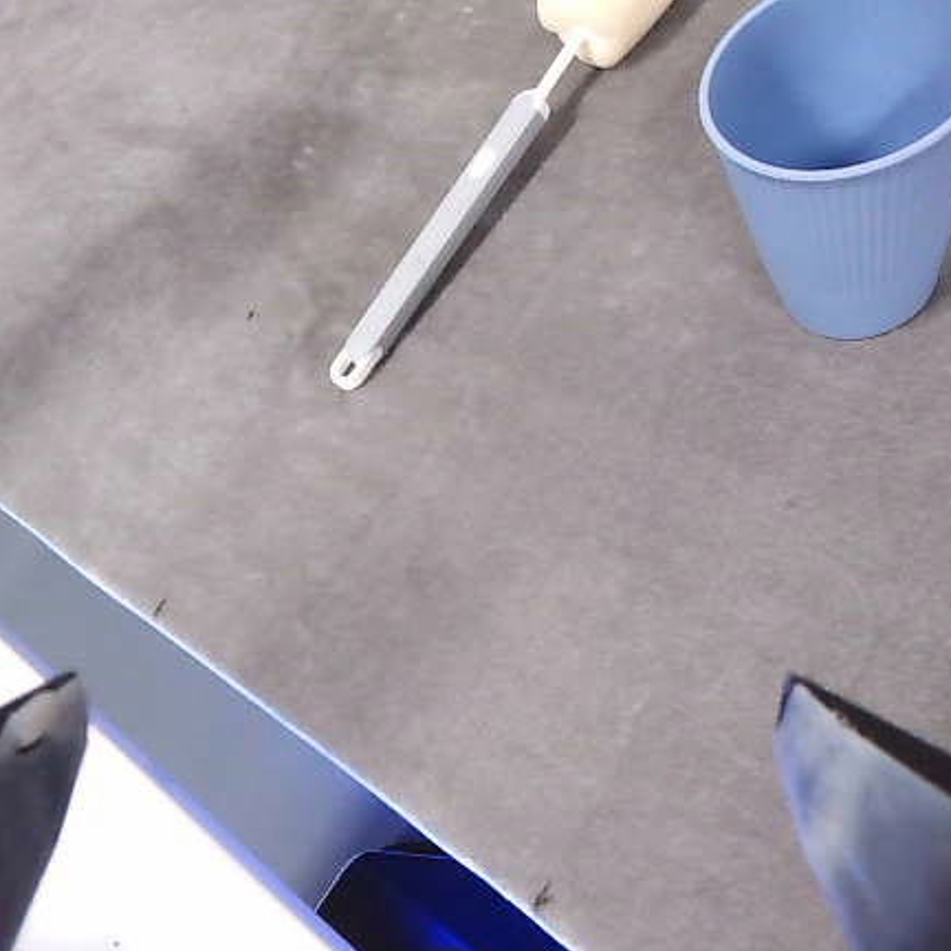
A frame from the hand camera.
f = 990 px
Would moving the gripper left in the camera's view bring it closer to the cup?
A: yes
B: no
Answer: B
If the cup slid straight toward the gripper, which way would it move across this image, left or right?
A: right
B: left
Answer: B
